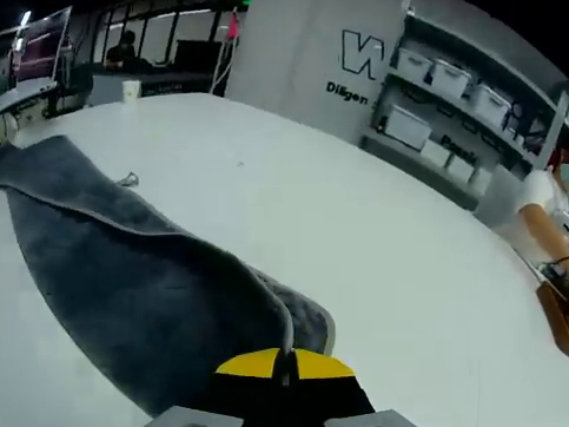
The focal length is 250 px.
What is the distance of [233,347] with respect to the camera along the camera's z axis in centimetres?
17.2

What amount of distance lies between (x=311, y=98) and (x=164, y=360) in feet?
8.959

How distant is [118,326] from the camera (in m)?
0.157

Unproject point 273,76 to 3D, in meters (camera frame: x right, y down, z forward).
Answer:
(-0.104, -1.515, 2.442)

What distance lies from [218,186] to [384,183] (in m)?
0.473

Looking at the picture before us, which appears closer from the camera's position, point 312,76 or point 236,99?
point 312,76

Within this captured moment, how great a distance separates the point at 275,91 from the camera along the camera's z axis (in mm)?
2526

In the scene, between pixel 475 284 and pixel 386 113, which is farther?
pixel 386 113

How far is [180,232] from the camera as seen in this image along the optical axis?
0.897ft

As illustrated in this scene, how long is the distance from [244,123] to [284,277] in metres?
0.627

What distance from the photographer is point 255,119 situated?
843 mm

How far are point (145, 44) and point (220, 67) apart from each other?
2.820 metres

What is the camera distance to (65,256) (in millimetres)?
186

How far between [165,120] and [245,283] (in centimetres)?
61.0

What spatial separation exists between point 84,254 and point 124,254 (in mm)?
49

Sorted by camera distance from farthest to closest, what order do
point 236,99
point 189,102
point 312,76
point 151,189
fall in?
point 236,99
point 312,76
point 189,102
point 151,189

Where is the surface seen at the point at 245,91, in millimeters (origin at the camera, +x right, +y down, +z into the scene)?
(-430, -1407, 2593)

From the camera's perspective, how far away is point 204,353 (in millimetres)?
168

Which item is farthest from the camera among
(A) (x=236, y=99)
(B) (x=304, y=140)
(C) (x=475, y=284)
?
(A) (x=236, y=99)

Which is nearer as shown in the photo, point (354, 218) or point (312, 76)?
point (354, 218)

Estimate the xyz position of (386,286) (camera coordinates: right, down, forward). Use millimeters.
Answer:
(139, 95, 306)

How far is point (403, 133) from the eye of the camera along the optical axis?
1.917 meters

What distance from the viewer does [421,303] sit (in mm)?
293
